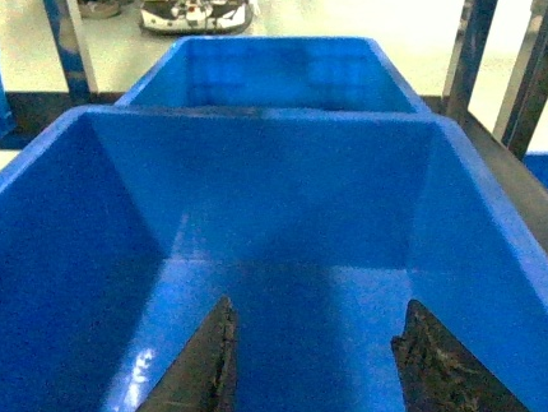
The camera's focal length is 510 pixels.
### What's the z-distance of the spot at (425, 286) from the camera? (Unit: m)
0.471 metres

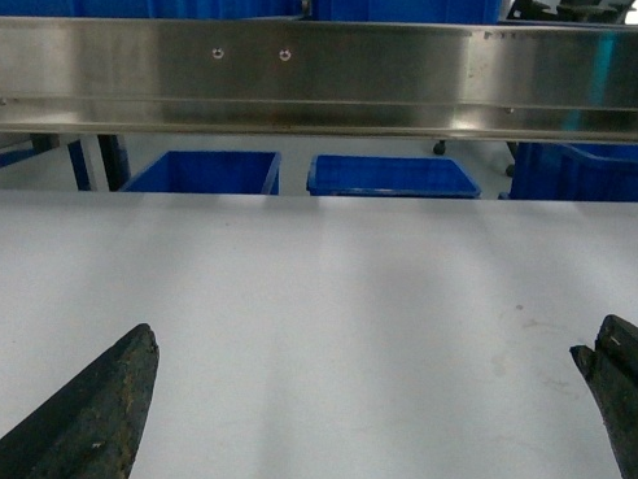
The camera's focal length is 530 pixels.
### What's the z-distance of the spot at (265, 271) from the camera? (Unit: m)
0.442 metres

